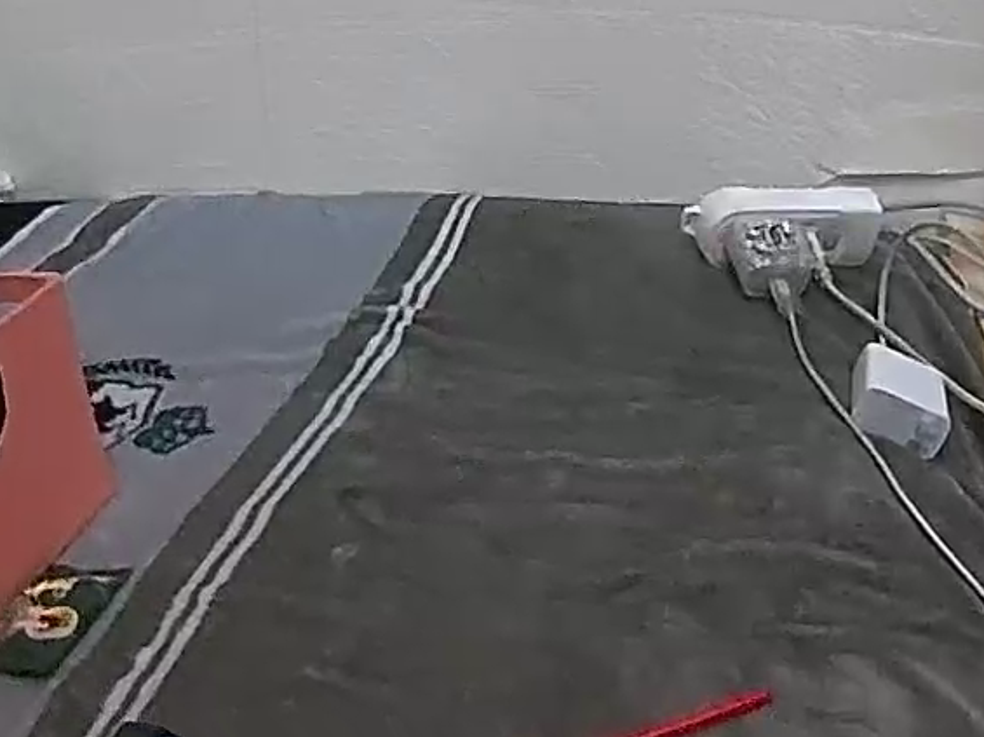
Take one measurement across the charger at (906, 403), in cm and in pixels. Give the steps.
Real size ≈ 5.9 cm
Edges: (851, 380), (952, 423)
Size in the image = √((952 − 851)² + (423 − 380)²) = 110 px
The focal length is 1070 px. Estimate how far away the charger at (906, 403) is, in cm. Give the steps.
Depth = focal length × real size ÷ size in the image = 1070 × 5.9 ÷ 110 = 57.4 cm
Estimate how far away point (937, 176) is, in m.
0.825
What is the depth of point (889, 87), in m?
0.791
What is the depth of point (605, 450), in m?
0.535
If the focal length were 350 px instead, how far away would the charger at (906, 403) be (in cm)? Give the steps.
Depth = focal length × real size ÷ size in the image = 350 × 5.9 ÷ 110 = 18.8 cm
